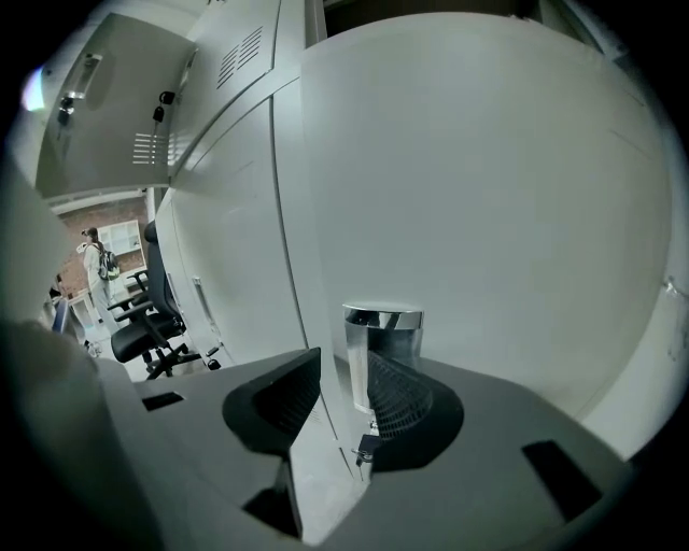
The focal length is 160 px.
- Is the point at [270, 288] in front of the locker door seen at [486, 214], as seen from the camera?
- No.
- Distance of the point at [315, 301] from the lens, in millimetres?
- About 111 mm.
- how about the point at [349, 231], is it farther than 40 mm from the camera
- Yes.
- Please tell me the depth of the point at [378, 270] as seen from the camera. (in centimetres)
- About 8.7 cm.
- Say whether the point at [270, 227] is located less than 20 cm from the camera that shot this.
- Yes.
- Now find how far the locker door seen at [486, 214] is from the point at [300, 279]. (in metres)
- About 0.111 m.
